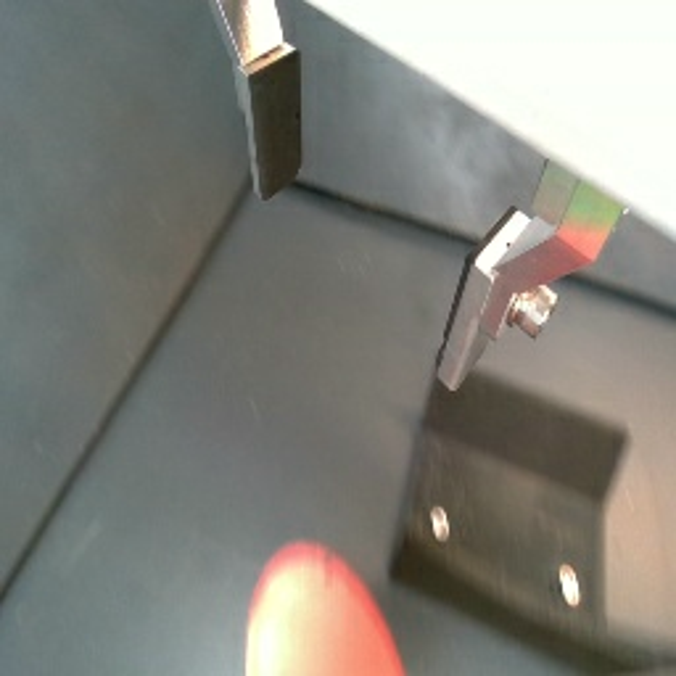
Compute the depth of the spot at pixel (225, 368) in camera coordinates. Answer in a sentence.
The camera is separated from the spot at pixel (225, 368) by 31.4 cm.
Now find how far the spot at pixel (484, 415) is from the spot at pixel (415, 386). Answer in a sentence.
Measured point to point, the spot at pixel (415, 386) and the spot at pixel (484, 415) are 5.3 cm apart.
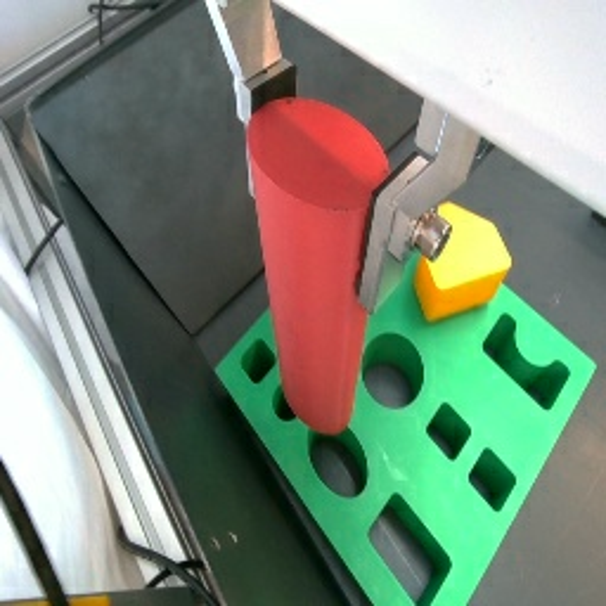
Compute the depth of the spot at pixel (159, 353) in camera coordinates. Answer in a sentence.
The camera is separated from the spot at pixel (159, 353) by 29.7 cm.
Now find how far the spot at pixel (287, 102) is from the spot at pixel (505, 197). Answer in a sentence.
Measured point to point, the spot at pixel (505, 197) and the spot at pixel (287, 102) are 39.1 cm apart.
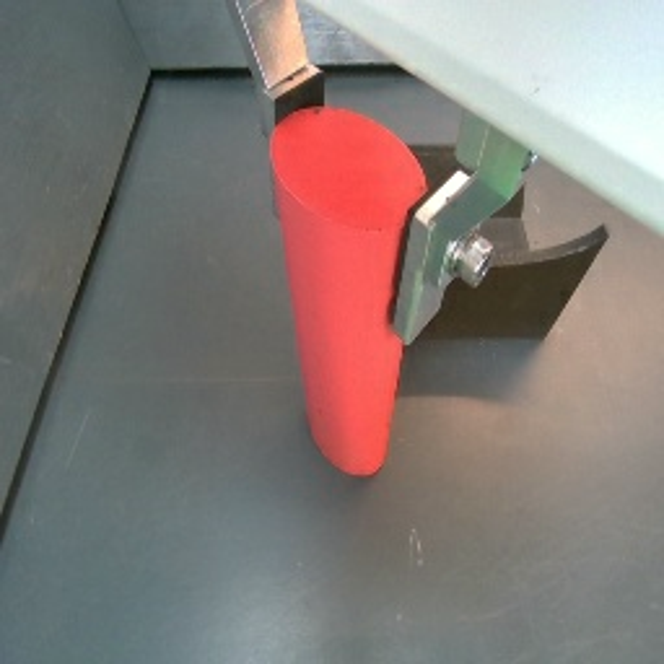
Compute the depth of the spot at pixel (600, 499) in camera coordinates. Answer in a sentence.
The camera is separated from the spot at pixel (600, 499) by 23.0 cm.
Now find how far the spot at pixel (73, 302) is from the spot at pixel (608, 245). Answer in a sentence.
Measured point to point, the spot at pixel (608, 245) and the spot at pixel (73, 302) are 39.6 cm apart.
